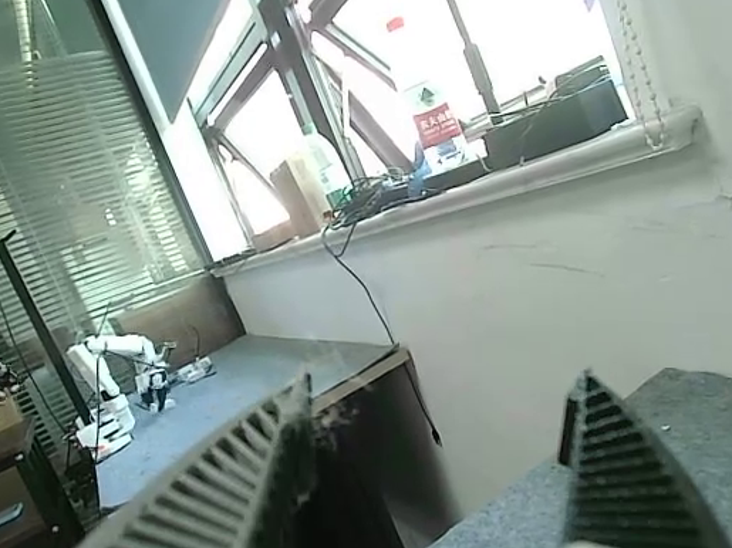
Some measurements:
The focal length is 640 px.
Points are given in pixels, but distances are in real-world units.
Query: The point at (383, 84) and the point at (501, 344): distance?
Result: 0.6 meters
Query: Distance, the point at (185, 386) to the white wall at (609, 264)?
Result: 1.5 meters
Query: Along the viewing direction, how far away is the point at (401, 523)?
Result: 1.7 meters
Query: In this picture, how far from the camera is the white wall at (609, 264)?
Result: 0.8 meters
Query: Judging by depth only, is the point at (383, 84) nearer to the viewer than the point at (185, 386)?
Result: yes
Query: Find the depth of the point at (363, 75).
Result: 1.4 meters
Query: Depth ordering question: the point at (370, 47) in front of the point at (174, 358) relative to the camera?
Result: yes
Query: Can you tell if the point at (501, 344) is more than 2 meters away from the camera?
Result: no
